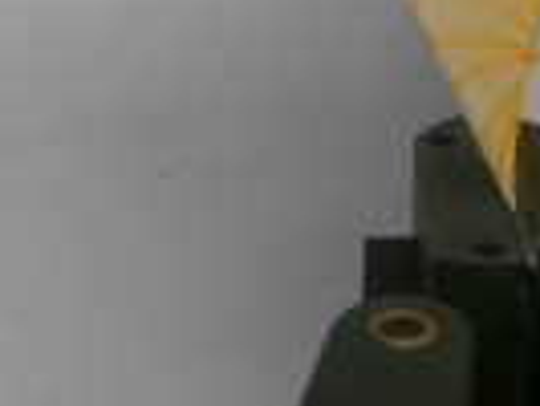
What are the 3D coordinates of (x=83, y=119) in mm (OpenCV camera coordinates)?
(-27, -13, 138)

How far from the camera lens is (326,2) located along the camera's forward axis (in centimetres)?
15.1

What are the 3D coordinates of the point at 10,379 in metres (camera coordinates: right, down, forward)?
(-0.033, 0.023, 0.122)

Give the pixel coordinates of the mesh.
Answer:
[509,168]

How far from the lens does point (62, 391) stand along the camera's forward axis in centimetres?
12.2

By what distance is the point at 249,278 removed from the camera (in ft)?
0.428

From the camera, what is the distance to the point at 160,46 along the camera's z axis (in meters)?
0.145

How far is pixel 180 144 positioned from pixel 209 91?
0.010 metres

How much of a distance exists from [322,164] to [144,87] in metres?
0.030

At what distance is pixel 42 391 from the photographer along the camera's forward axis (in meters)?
0.122

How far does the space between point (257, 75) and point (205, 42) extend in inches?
0.40

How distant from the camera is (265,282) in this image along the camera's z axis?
0.130 meters

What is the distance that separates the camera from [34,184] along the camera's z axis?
134mm

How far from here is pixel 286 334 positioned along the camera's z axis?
12.7cm
